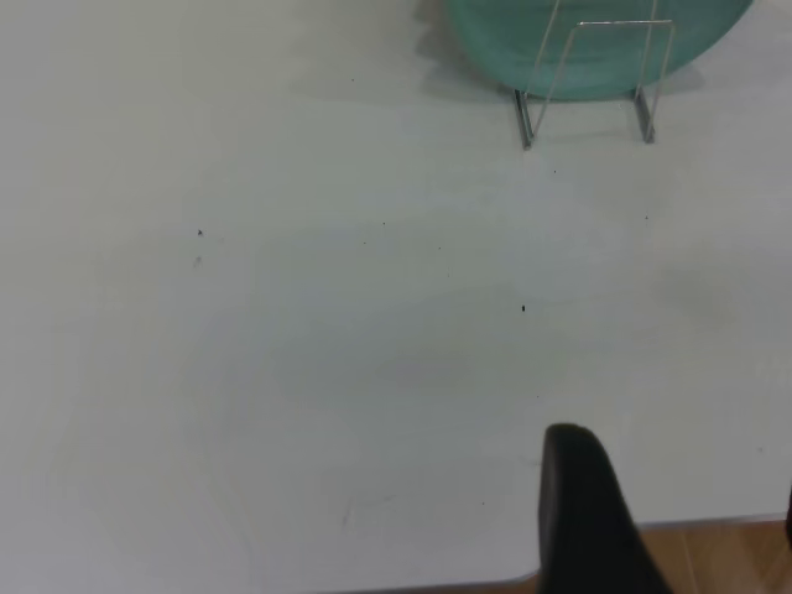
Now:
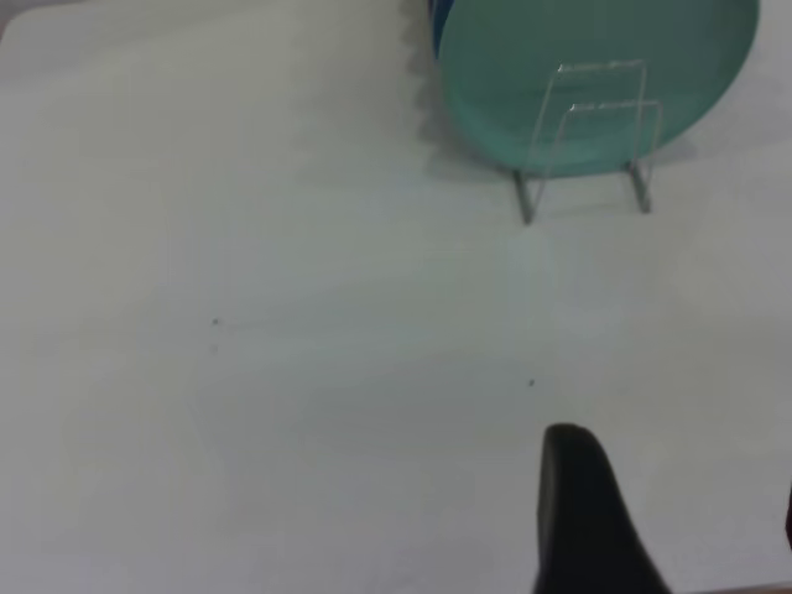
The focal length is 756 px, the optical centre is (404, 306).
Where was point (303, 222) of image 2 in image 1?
[293, 135]
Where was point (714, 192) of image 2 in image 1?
[720, 125]
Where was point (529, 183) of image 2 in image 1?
[530, 107]
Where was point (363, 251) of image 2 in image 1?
[354, 169]
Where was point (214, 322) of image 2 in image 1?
[197, 233]
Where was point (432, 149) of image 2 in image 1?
[431, 65]
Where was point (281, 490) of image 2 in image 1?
[261, 406]
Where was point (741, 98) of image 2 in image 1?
[754, 30]
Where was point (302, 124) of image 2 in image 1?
[296, 32]
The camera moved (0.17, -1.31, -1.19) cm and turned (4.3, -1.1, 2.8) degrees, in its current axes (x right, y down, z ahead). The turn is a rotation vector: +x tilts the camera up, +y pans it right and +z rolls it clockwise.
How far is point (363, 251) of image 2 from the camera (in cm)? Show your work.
Same point in image 1: (354, 169)
Lens distortion: small
Corrected for the turn = (354, 169) rotated by (-4.3, 1.1, -2.8) degrees = (364, 229)
Shift in y = 229 − 251 = -22 px
Pixels from centre = 229 − 306 = -77 px
Depth = (focal length × move down − pixels from centre × move ahead) ÷ shift = (756 × (-1.31) − (-77) × (-1.19)) ÷ (-22) = (-990.36 − 91.63) ÷ (-22) = -1081.99 ÷ (-22) = 49.2 cm
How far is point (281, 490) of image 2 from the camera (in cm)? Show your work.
Same point in image 1: (261, 406)
Lens distortion: small
Corrected for the turn = (261, 406) rotated by (-4.3, 1.1, -2.8) degrees = (281, 471)
Shift in y = 471 − 490 = -19 px
Pixels from centre = 471 − 306 = 165 px
Depth = (focal length × move down − pixels from centre × move ahead) ÷ shift = (756 × (-1.31) − 165 × (-1.19)) ÷ (-19) = (-990.36 − (-196.35)) ÷ (-19) = -794.01 ÷ (-19) = 41.8 cm
